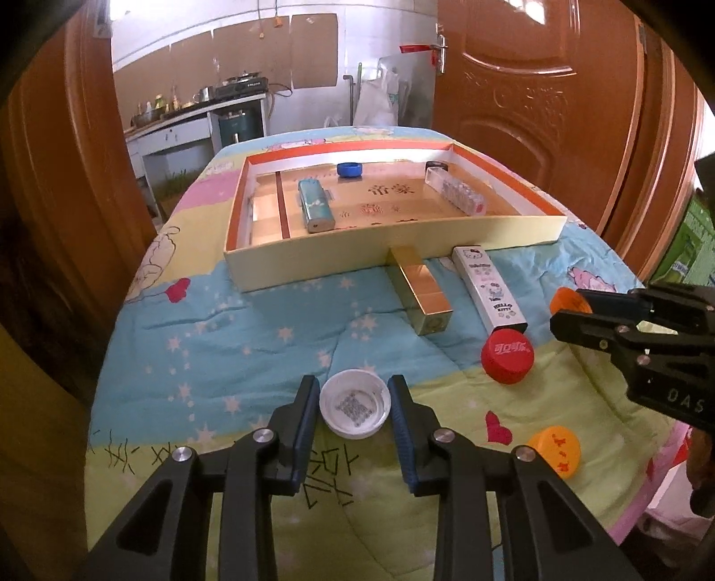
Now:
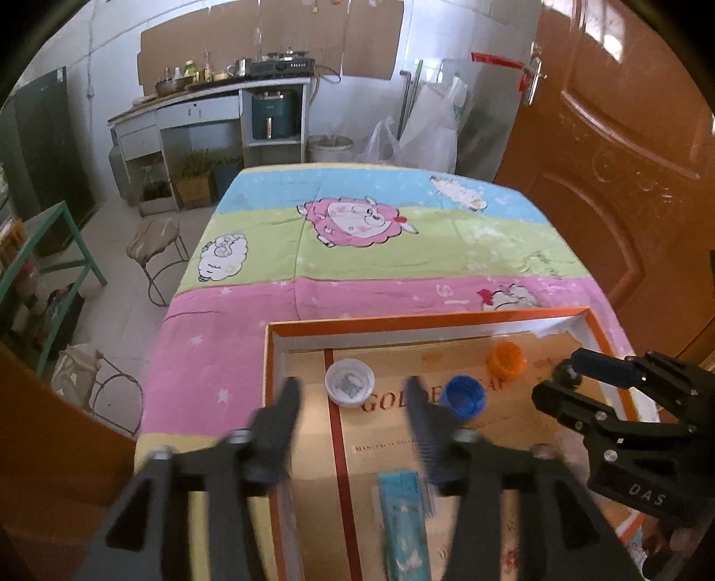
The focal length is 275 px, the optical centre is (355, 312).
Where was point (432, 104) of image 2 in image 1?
[370, 96]
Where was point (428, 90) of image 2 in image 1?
[367, 86]
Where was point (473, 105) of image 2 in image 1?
[410, 92]
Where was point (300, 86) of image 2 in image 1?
[258, 102]
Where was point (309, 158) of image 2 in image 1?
hidden
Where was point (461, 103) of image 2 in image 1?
[395, 90]
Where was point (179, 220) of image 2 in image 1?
hidden
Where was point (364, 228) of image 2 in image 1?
hidden
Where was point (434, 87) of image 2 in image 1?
[371, 82]
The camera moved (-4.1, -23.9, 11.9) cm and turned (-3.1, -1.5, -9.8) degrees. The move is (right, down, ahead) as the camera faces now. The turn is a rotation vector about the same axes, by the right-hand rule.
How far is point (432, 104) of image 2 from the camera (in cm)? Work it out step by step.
Same point in image 1: (370, 96)
Lens distortion: too large to triangulate
Estimated depth ~ 99.8 cm
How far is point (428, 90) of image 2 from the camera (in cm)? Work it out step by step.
Same point in image 1: (367, 86)
Lens distortion: too large to triangulate
Estimated depth ~ 103.3 cm
